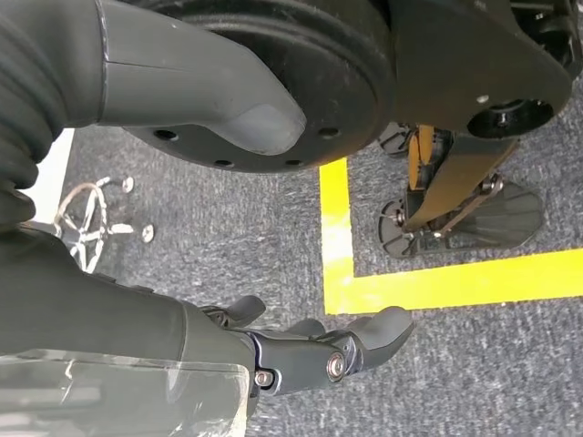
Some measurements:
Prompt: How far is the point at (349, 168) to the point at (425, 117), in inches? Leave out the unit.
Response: 20.7

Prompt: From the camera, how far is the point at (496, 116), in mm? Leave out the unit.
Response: 264

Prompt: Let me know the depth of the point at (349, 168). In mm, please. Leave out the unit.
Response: 773

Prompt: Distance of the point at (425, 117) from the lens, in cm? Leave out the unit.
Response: 24.9

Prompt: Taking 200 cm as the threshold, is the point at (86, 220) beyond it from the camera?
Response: no

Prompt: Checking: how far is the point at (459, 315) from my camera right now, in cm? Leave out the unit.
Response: 59.8

